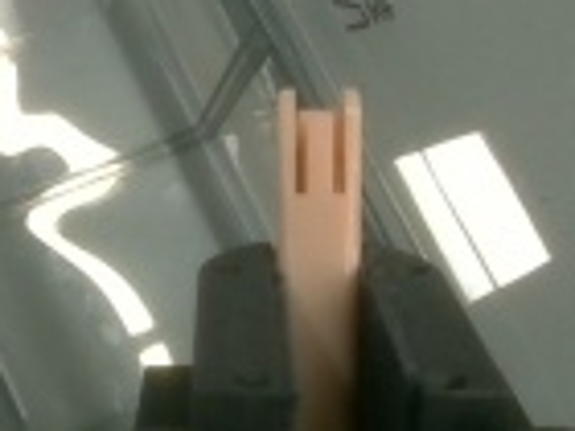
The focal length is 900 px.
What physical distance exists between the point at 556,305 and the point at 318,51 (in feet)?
0.26

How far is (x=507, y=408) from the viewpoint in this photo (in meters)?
0.07

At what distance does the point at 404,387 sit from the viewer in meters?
0.07

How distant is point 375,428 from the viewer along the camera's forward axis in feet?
0.27

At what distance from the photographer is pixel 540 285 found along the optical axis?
205mm

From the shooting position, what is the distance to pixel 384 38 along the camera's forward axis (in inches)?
8.14

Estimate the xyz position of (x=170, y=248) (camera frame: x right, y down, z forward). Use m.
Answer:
(-0.024, 0.007, 0.182)

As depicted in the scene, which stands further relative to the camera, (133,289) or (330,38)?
(330,38)

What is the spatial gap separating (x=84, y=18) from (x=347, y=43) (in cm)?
5.8

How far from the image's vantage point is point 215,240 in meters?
0.19

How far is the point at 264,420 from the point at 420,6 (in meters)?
0.16

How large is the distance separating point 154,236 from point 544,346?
0.09 m

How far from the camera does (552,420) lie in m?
0.20

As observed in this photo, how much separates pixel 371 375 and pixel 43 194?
11.1 cm

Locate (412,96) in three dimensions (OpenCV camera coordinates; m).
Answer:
(0.028, -0.027, 0.207)

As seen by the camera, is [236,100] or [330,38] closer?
[236,100]

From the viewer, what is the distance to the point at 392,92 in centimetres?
20.5

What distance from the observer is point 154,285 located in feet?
0.59

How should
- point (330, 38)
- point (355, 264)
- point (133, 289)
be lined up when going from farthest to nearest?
point (330, 38) → point (133, 289) → point (355, 264)

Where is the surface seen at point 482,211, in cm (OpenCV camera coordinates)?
(4.4, -0.1, 20.6)

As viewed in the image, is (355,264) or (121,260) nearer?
(355,264)

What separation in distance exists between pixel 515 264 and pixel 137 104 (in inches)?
3.59

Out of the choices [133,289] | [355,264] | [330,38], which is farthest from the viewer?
[330,38]
